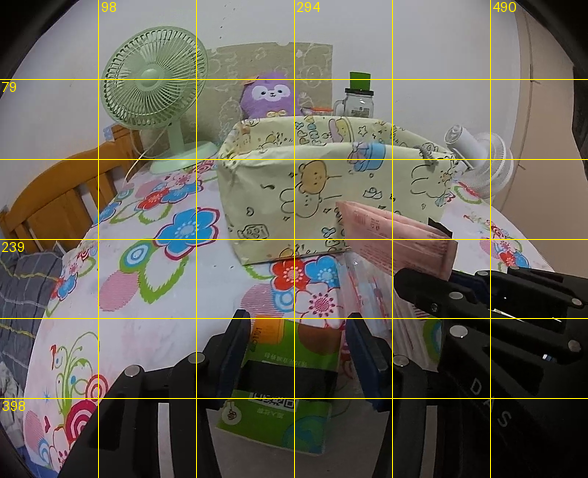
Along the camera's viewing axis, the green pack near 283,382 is 4 in out.
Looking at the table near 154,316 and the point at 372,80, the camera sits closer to the table near 154,316.
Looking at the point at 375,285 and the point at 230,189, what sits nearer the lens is the point at 230,189.
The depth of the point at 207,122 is 20 in.
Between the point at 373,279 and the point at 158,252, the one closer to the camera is the point at 373,279.
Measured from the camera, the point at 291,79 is 19 in away.
